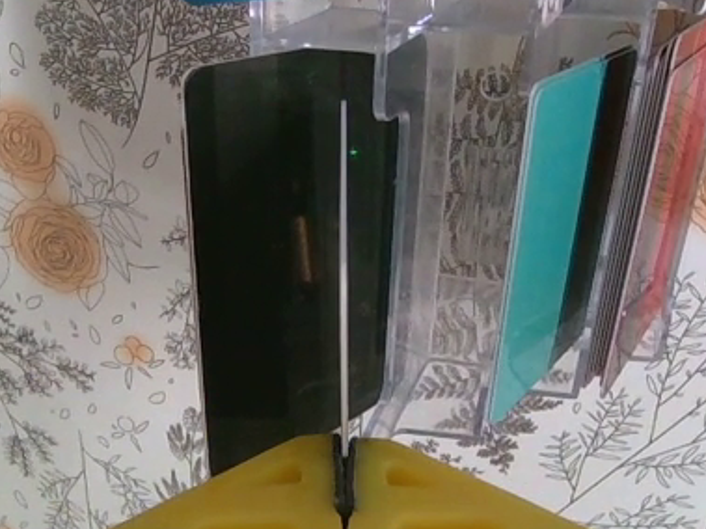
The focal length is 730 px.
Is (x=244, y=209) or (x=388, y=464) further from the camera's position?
(x=244, y=209)

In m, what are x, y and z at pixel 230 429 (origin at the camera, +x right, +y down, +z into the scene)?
(-0.024, 0.032, 0.145)

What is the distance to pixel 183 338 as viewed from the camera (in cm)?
28.4

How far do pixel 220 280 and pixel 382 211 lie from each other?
0.036 metres

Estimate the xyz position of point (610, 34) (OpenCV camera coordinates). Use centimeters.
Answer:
(5.4, -4.8, 15.0)

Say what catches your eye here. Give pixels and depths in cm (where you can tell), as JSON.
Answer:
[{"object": "thin card", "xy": [345, 304], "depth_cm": 14.6}, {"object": "black card", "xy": [269, 265], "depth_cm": 13.2}, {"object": "clear tray", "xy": [446, 81]}, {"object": "teal card", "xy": [548, 230], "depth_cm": 16.4}]

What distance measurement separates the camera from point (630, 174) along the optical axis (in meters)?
0.165

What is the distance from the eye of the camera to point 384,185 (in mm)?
141

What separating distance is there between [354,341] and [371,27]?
0.064 metres

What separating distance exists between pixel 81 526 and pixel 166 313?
5.62 inches

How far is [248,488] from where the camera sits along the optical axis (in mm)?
78

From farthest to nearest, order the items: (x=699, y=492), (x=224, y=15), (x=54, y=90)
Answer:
1. (x=699, y=492)
2. (x=54, y=90)
3. (x=224, y=15)

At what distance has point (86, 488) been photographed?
340mm

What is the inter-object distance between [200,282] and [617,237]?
0.101 metres

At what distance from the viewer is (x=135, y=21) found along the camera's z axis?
0.225m

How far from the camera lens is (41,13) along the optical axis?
23.0 cm

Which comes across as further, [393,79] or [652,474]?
[652,474]

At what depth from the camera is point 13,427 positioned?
33.0 cm
